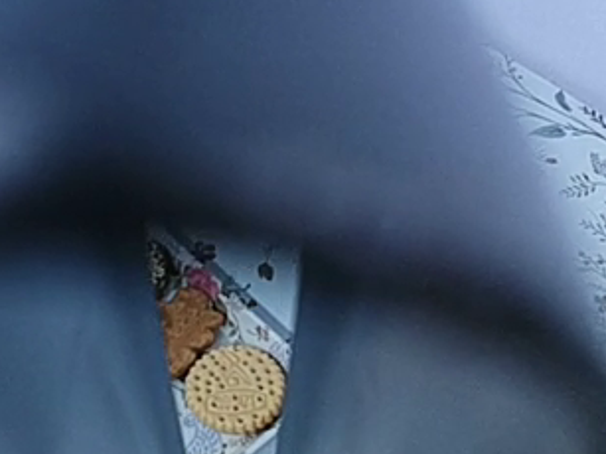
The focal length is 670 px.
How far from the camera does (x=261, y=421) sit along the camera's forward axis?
0.308 metres

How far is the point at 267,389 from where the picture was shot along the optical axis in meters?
0.318

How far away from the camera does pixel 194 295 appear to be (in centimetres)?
35.0

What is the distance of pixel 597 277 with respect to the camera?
392 millimetres

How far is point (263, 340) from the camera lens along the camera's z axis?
0.340m

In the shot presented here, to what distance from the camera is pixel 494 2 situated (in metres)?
0.537

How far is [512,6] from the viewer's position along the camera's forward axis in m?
0.527

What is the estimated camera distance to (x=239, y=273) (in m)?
0.380

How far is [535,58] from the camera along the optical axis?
1.752 ft
